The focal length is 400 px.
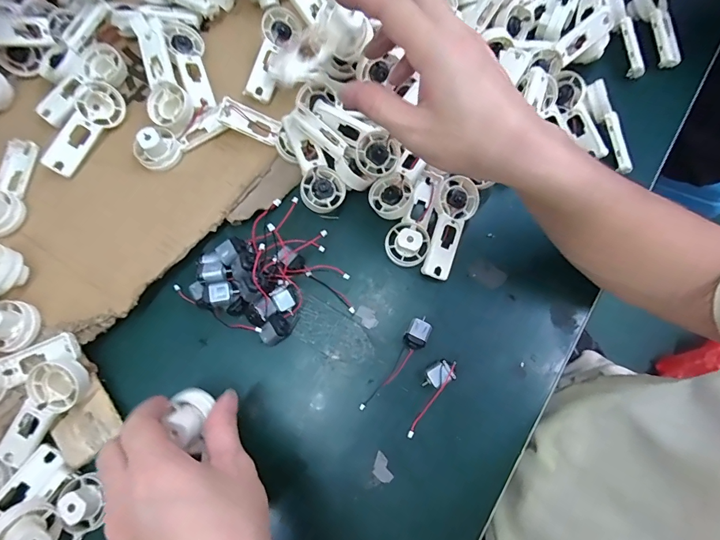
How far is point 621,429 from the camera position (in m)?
0.289

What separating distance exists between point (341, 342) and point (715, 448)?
0.252m

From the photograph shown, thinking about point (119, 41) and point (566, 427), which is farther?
point (119, 41)

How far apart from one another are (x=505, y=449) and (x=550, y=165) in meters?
0.229

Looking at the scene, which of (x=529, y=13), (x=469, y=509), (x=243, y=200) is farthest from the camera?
(x=529, y=13)

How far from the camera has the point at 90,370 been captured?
331 mm

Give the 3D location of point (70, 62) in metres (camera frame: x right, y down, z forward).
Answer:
(-0.281, -0.201, 0.387)

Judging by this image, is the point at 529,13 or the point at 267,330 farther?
the point at 529,13

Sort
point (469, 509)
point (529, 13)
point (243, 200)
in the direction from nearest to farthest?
point (469, 509) < point (243, 200) < point (529, 13)

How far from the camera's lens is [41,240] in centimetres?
34.9

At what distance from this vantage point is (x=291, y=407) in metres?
0.334

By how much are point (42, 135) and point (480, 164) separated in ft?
1.331

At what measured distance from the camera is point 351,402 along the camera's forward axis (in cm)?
33.4

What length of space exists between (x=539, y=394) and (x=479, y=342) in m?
0.064

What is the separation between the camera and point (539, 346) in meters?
0.346

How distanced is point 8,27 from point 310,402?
0.438 metres

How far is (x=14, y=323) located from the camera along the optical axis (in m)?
0.311

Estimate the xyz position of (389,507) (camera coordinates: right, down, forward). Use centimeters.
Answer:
(2.3, 18.8, 31.5)

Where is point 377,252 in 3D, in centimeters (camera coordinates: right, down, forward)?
(1.6, -1.6, 37.0)

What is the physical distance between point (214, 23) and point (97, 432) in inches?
16.08

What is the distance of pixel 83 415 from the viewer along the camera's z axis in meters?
0.321

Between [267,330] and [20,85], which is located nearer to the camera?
[267,330]

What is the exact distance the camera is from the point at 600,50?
40.5 cm
